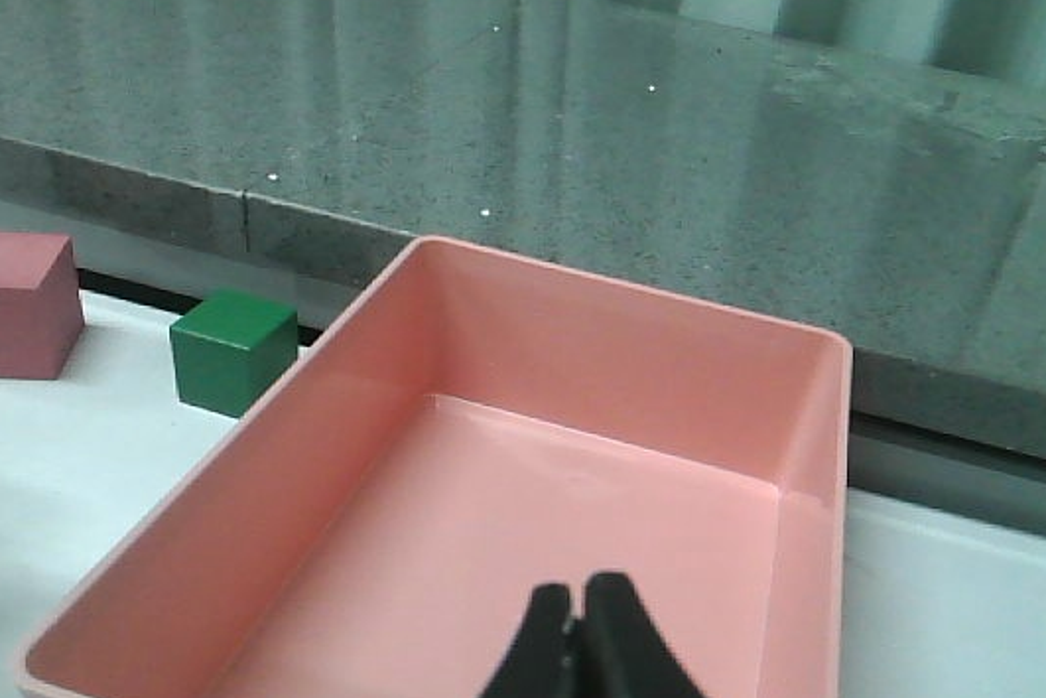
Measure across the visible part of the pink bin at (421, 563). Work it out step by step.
Actual span: about 25.5 cm
Edges: (111, 552), (842, 580)
Apparent span = sqrt((842 - 111)^2 + (580 - 552)^2) = 732 px
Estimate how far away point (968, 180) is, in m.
0.760
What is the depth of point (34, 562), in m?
0.442
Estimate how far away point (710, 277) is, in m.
0.557
